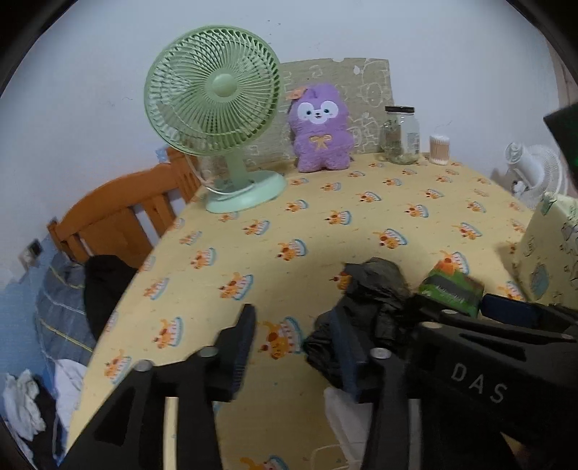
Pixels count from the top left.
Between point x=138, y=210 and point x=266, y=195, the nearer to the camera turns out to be point x=266, y=195.
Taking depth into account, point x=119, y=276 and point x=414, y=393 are 0.79 metres apart.
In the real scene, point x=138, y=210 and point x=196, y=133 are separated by 0.53 metres, point to point.
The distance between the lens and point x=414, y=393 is 0.06 metres.
